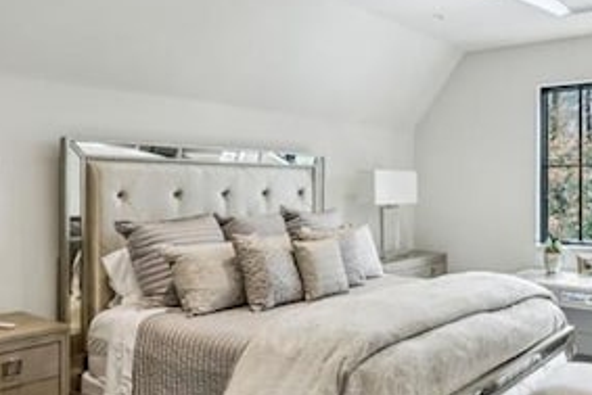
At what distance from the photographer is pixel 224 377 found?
2679mm

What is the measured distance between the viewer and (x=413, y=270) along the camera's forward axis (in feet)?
17.2

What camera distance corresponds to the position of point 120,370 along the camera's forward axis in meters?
3.16

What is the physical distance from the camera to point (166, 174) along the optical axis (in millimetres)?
4110

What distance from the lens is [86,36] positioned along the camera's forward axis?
11.9 feet

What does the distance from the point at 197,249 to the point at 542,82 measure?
11.3 ft

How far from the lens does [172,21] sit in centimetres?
381

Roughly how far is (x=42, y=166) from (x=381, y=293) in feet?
6.65

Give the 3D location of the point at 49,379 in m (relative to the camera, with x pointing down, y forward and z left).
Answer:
(0.81, 3.05, 1.06)

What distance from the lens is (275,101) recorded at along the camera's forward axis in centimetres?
487

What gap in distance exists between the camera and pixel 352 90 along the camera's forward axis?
17.1 feet

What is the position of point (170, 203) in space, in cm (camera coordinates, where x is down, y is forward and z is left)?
(3, 412, 75)

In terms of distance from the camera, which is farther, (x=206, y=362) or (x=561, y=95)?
(x=561, y=95)

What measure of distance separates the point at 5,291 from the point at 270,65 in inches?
85.4

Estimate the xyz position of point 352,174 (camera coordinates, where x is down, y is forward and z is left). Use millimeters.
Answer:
(-216, 5566, -550)

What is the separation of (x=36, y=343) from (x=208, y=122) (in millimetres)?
2021

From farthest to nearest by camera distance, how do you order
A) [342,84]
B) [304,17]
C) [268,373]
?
[342,84] → [304,17] → [268,373]

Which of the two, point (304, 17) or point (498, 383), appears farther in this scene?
point (304, 17)

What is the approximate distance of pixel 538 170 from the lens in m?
5.14

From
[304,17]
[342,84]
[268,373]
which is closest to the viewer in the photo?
[268,373]

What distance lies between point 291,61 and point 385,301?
236cm

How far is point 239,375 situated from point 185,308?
0.73 meters
